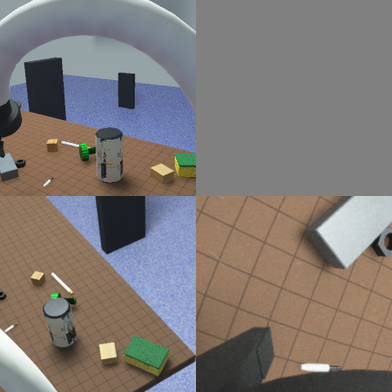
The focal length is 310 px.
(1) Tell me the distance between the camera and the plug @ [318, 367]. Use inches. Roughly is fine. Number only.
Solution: 10
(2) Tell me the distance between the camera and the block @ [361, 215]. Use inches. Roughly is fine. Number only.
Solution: 9
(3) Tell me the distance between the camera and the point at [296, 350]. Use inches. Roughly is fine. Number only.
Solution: 10
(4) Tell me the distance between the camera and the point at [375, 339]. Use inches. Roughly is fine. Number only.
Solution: 11
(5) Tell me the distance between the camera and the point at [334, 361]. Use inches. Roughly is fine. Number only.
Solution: 11
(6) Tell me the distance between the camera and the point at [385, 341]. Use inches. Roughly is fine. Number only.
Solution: 12
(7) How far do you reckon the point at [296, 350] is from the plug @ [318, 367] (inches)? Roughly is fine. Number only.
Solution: 1
